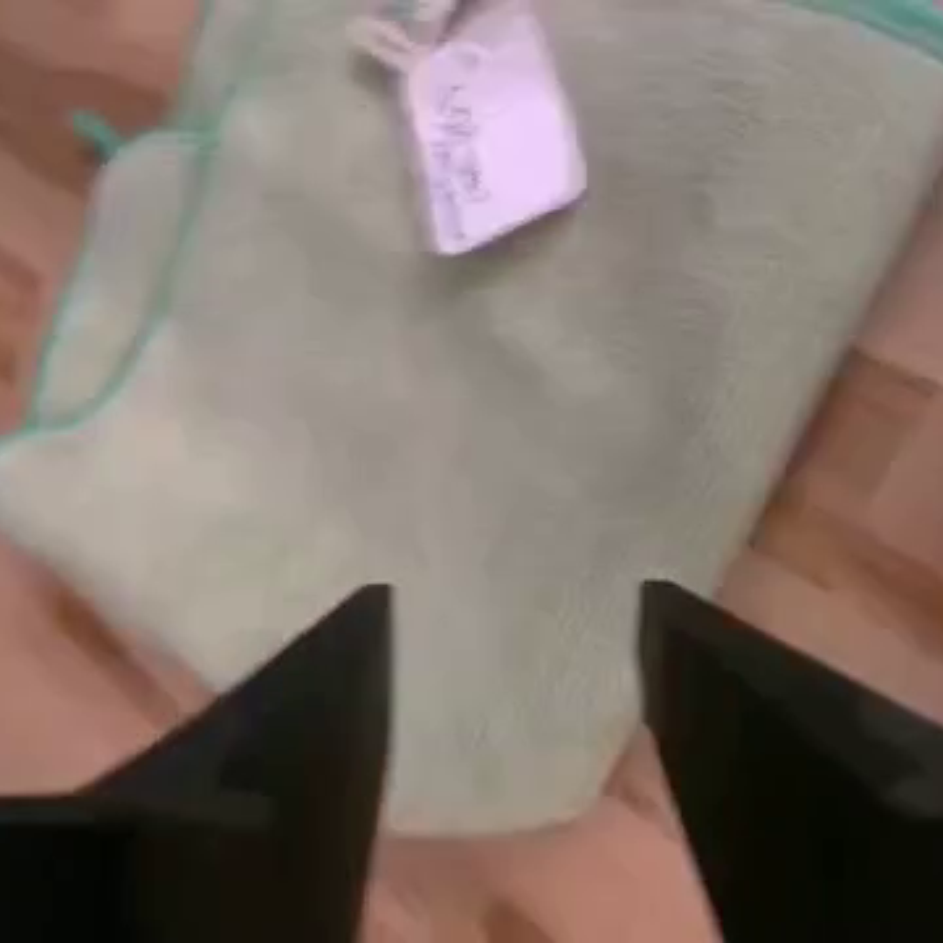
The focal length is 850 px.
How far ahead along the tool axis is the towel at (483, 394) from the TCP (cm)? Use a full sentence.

Projected onto the approach axis, the distance from the fingertips to the towel at (483, 394) comes to 10.4 centimetres.

